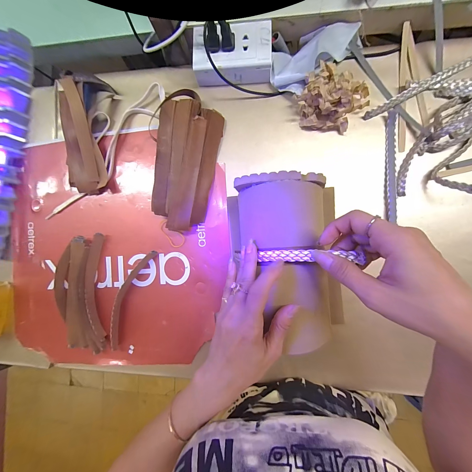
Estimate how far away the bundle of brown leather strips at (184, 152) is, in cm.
34.9
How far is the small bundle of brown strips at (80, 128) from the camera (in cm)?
37.5
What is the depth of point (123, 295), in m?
0.357
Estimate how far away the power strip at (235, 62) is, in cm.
34.6
